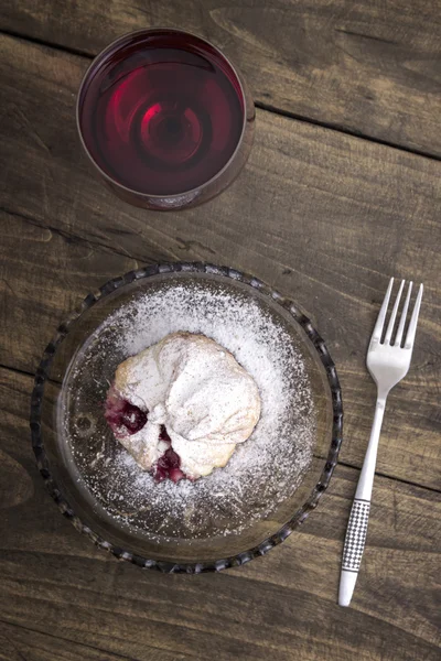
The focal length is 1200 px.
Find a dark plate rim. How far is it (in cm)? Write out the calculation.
Location: (297, 516)
Edge pixels: (45, 348), (327, 485)
Span in the image = sqrt((327 - 45)^2 + (485 - 348)^2) = 314 px
True span ≈ 16.3 cm
Distance from the camera = focal length * true span / span in the image = 1200 * 16.3 / 314 = 62.3 cm
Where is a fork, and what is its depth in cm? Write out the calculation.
Location: (385, 379)
Edge pixels: (343, 604), (402, 280)
Span in the image = sqrt((402 - 343)^2 + (604 - 280)^2) = 329 px
True span ≈ 18.2 cm
Distance from the camera = focal length * true span / span in the image = 1200 * 18.2 / 329 = 66.4 cm
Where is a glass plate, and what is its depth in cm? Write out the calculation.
Location: (201, 502)
Edge pixels: (84, 300), (284, 538)
Span in the image = sqrt((284 - 84)^2 + (538 - 300)^2) = 311 px
True span ≈ 16.5 cm
Distance from the camera = focal length * true span / span in the image = 1200 * 16.5 / 311 = 63.7 cm
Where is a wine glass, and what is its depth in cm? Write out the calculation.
Location: (165, 119)
Edge pixels: (117, 40), (212, 196)
Span in the image = sqrt((212 - 117)^2 + (196 - 40)^2) = 183 px
True span ≈ 8.9 cm
Distance from the camera = focal length * true span / span in the image = 1200 * 8.9 / 183 = 58.4 cm
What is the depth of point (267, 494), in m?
0.633
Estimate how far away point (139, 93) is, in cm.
58.3
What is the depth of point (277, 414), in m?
0.632
